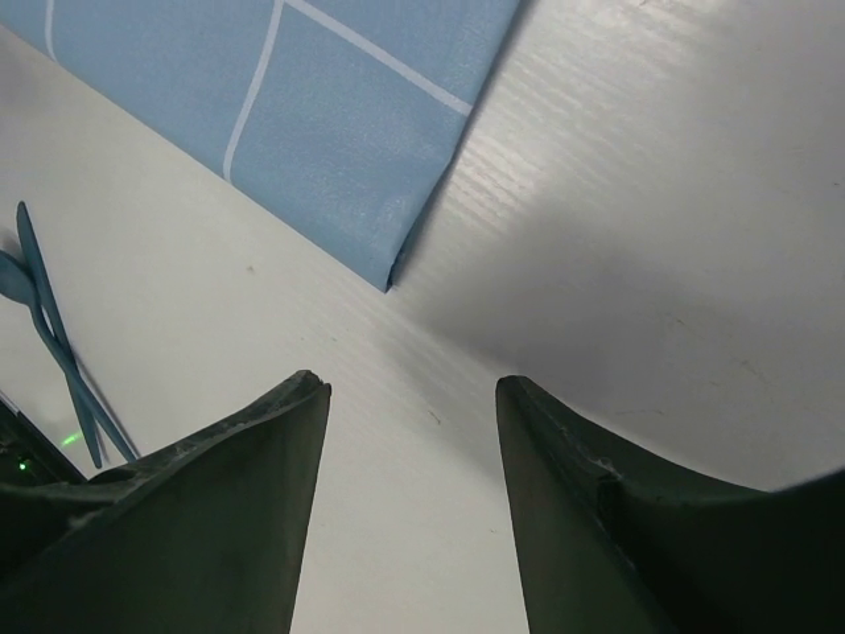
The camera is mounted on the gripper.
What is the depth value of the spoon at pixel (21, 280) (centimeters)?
around 30.1cm
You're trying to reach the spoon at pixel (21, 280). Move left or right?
left
